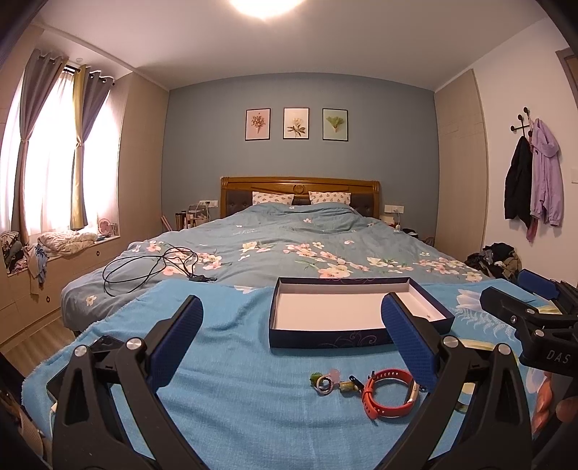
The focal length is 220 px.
> does the spot at [190, 267] sit closer to the lens than the spot at [329, 236] does
Return a boolean.
True
> Is the spot at [186, 252] or the spot at [268, 156] the nearer one?
spot at [186, 252]
> What's the camera's distance to the spot at [284, 67] in m? Digits only.
2.09
> Depth estimate for the spot at [228, 419], please. Report lengths in m. Digits only.
0.15
> how far is it the spot at [305, 204] to the spot at [228, 419]
Report lengths in m. Digits only.
2.25
